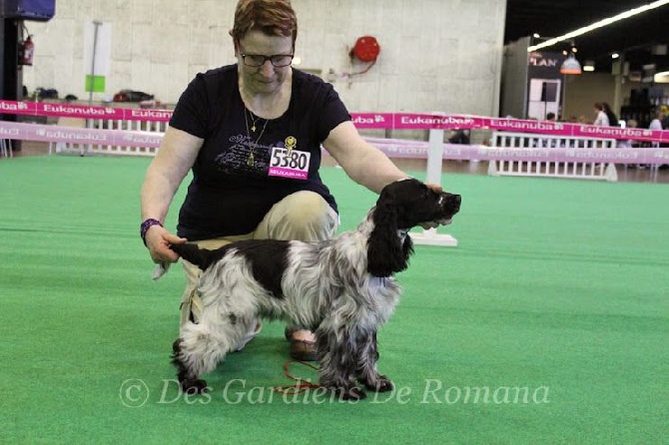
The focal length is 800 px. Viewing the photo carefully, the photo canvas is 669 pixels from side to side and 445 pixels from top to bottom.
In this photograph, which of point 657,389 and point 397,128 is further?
point 397,128

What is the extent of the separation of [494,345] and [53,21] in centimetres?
1995

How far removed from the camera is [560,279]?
15.3ft

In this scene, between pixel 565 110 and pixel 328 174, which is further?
pixel 565 110

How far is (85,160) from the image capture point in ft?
45.8

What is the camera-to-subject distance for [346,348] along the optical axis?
2441 millimetres

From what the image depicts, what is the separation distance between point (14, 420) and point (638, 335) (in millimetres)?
2489

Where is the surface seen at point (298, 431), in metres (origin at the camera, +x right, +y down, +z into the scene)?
(-0.10, 0.57, 2.18)

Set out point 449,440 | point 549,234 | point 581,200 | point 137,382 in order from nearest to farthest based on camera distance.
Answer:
point 449,440, point 137,382, point 549,234, point 581,200

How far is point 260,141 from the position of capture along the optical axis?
2854mm

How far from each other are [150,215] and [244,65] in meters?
0.60

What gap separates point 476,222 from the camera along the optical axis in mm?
7348

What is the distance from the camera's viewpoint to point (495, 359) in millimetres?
2961

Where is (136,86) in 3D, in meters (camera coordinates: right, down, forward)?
(-5.22, -3.59, 20.94)

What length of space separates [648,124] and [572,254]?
25.5 metres

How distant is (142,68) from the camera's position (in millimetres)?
20875

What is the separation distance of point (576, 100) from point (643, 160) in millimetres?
35875

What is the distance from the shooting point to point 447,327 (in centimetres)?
342

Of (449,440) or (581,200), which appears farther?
(581,200)

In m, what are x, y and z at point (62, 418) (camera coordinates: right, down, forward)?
(-0.75, 0.54, 2.20)

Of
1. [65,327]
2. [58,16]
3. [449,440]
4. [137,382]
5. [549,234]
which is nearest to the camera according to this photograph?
[449,440]

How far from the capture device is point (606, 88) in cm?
4228

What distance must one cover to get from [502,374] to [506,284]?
172 cm
